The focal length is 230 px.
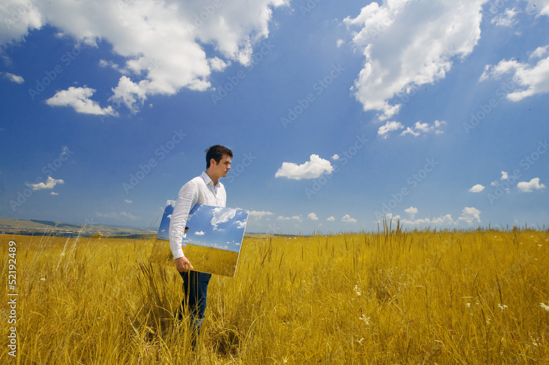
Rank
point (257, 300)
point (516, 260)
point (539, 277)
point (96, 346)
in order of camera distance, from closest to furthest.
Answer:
point (96, 346)
point (257, 300)
point (539, 277)
point (516, 260)

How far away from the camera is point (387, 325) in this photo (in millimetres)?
2168

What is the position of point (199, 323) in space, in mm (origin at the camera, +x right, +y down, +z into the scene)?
(-721, 1349, 2186)

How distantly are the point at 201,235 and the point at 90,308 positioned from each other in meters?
1.40

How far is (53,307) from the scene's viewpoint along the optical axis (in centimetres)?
233

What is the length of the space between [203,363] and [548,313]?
10.8 feet

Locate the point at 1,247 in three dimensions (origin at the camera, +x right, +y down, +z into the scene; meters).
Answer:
(-4.20, 1.01, 3.52)

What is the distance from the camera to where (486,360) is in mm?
1749

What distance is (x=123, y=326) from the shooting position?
2148mm

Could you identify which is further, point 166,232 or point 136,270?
point 136,270

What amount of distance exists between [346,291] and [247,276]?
1.44 m

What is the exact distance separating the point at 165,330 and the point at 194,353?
545 mm

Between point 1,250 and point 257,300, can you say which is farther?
point 1,250

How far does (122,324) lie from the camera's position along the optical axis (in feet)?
7.52

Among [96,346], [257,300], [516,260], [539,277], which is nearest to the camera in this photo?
[96,346]

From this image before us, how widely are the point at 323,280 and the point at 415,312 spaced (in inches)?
53.1

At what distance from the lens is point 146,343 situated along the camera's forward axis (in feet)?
6.97

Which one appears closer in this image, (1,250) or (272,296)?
(272,296)

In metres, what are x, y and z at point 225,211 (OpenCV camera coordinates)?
(-0.46, 0.27, 2.15)

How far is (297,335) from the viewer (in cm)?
216

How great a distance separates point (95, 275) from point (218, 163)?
8.28ft

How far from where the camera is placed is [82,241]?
3.96m

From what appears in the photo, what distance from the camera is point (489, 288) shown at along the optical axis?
2.84m
